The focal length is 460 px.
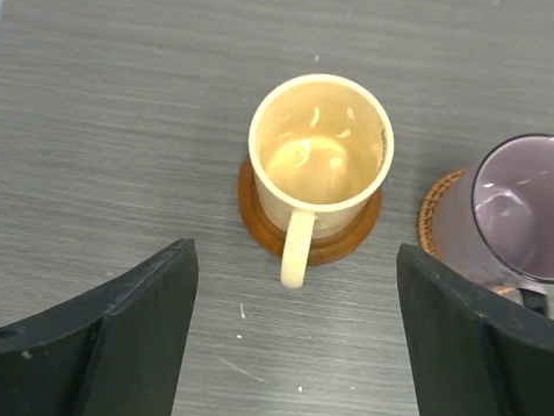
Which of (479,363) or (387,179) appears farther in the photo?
(387,179)

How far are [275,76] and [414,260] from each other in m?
0.280

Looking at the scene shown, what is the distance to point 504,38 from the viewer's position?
0.380 meters

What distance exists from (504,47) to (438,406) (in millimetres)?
369

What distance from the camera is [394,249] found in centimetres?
33.8

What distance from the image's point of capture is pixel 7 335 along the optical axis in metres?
0.075

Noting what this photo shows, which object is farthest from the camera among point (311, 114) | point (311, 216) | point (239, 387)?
point (239, 387)

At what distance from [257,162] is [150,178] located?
137 millimetres

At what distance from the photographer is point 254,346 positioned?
32.3 centimetres

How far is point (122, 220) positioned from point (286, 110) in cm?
15.6

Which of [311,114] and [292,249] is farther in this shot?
[311,114]

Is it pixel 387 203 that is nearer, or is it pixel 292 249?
pixel 292 249

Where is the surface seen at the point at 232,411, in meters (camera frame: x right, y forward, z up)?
(-0.030, 0.313, -0.139)

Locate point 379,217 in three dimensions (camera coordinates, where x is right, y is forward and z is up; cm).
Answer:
(7.8, 34.4, -0.7)

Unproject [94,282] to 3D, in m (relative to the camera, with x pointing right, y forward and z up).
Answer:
(-0.131, 0.335, -0.054)

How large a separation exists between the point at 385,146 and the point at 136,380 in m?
0.192

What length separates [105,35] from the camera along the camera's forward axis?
38.2cm

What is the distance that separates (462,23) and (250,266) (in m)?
0.277

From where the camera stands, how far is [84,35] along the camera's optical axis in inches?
15.07

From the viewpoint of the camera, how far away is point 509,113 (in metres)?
0.364

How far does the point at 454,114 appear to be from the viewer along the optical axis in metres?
0.364

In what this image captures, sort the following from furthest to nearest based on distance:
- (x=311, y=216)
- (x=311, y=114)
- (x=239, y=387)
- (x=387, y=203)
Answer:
(x=387, y=203) → (x=239, y=387) → (x=311, y=114) → (x=311, y=216)

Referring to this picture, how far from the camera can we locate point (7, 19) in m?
0.387
